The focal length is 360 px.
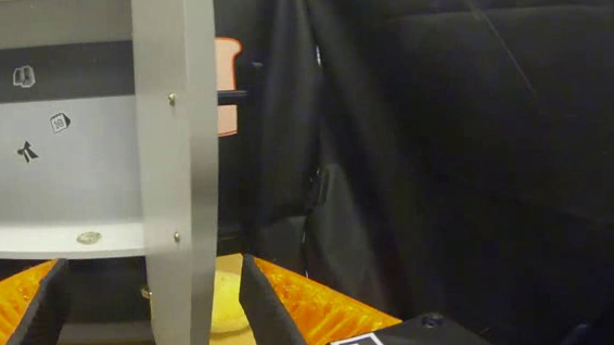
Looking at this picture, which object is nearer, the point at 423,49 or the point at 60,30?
the point at 60,30

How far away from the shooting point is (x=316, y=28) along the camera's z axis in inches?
39.31

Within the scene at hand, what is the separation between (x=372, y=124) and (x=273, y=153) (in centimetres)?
32.1

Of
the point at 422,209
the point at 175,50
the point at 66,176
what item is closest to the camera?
the point at 175,50

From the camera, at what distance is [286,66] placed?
3.384 feet

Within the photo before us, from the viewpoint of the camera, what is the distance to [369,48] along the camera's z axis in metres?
0.852

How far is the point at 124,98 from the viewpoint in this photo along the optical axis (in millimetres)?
492

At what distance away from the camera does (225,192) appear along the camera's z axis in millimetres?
1030

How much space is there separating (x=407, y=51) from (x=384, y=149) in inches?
11.22

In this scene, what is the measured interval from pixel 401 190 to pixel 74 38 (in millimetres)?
820

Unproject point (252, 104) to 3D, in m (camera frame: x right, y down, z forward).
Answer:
(-0.156, -0.223, 1.006)

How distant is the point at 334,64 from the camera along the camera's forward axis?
987 mm

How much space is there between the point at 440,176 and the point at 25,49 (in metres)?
0.872

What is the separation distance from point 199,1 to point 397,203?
86.0 centimetres

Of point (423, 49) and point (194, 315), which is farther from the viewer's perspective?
point (423, 49)

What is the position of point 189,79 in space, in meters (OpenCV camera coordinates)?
(-0.049, -0.045, 0.139)

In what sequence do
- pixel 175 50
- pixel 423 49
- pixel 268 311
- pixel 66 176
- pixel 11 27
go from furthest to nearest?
pixel 423 49
pixel 66 176
pixel 11 27
pixel 175 50
pixel 268 311

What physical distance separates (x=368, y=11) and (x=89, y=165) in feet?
2.477

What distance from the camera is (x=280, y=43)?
1.013m

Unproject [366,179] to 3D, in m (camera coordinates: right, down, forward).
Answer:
(0.172, 0.026, 1.008)

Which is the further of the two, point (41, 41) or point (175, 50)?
point (41, 41)

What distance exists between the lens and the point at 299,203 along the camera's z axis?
1.130 meters

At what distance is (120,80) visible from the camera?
481 millimetres
